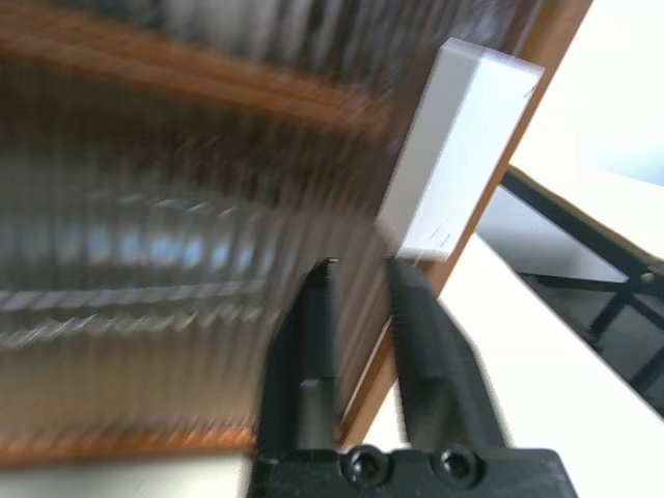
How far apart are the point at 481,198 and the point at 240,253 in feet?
0.282

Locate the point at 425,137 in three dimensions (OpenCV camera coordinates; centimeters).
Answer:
(3.1, -3.4, 12.6)

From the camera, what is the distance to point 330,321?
0.086 metres

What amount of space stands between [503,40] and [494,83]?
0.021 metres

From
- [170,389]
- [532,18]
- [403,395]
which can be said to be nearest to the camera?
[403,395]

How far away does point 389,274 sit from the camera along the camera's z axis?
0.328 feet

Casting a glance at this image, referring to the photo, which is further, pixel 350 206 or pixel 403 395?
pixel 350 206

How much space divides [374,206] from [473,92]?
1.97 inches

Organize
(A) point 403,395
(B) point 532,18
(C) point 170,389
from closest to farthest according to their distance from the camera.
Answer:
(A) point 403,395 < (B) point 532,18 < (C) point 170,389

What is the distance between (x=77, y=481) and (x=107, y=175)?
0.438 ft

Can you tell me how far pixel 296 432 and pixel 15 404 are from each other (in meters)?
0.158

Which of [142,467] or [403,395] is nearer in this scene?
[403,395]

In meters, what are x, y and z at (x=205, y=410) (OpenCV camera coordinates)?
(-0.056, 0.076, 0.191)

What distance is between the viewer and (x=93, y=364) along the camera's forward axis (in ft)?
0.523

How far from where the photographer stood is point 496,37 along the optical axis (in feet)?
0.397

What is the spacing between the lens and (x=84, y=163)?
0.383ft

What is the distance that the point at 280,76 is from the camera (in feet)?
0.374

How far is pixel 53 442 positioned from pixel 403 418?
17.1cm

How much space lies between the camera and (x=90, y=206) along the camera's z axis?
0.405 feet

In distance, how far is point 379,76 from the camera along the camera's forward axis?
0.121 m

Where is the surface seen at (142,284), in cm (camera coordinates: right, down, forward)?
(-6.5, 1.3, 14.3)

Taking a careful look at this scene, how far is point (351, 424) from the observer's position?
0.205m
